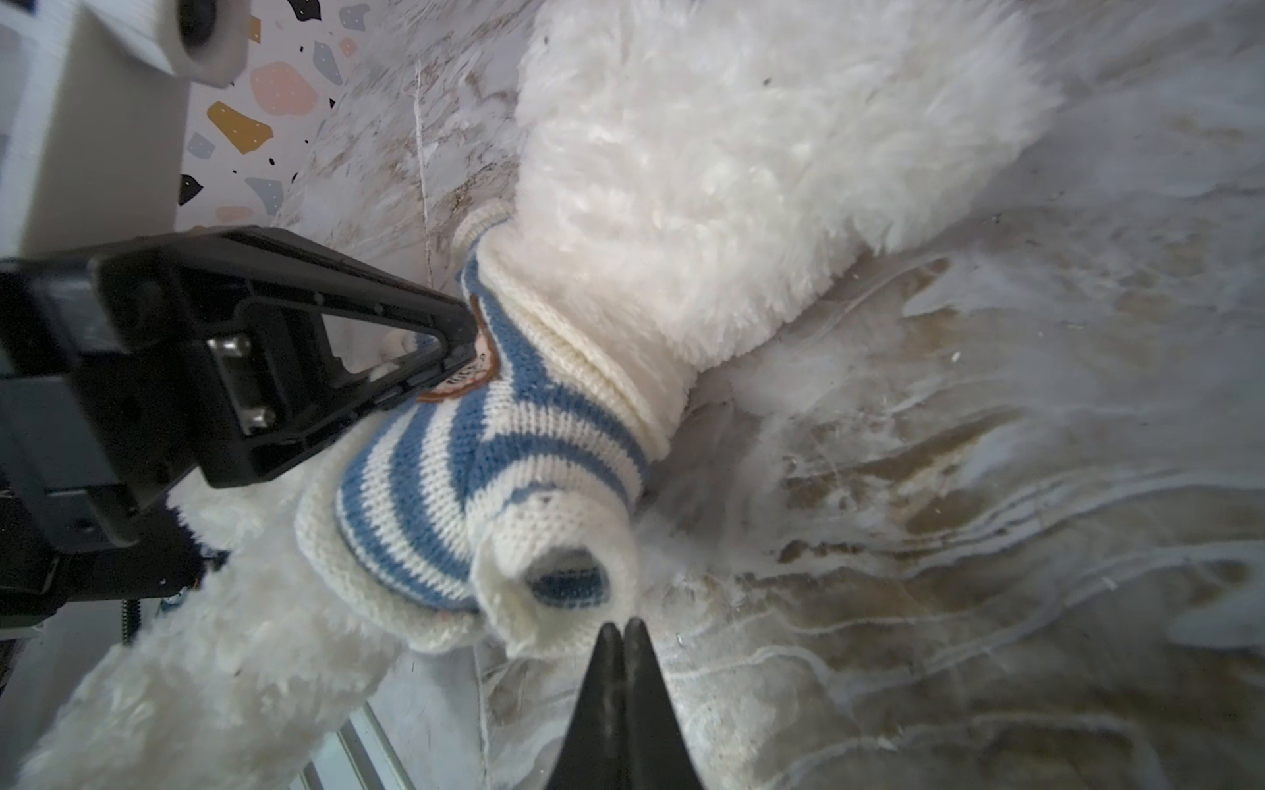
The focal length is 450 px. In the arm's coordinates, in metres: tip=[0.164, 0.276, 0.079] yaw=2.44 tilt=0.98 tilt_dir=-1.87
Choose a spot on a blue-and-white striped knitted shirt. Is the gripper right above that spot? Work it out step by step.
Blue-and-white striped knitted shirt: pixel (489, 448)
Going straight down, the gripper lands at: (719, 624)
Gap right in the image ≈ -0.020 m
Gap up in the image ≈ 0.037 m
Image right, in the arm's axes = (cos(yaw), sin(yaw)) = (cos(2.44), sin(2.44)) = (-0.764, 0.645)
Image up, in the arm's axes = (-sin(yaw), cos(yaw)) = (-0.645, -0.764)
Move = gap right * image right + gap up * image up = -0.020 * (-0.764, 0.645) + 0.037 * (-0.645, -0.764) = (-0.009, -0.041) m
New position = tip + move = (0.164, 0.276) + (-0.009, -0.041) = (0.155, 0.235) m
Distance to move = sqrt((-0.009)^2 + (-0.041)^2) = 0.042 m
Lined up (within 0.02 m)? 0.042 >= 0.02, so no
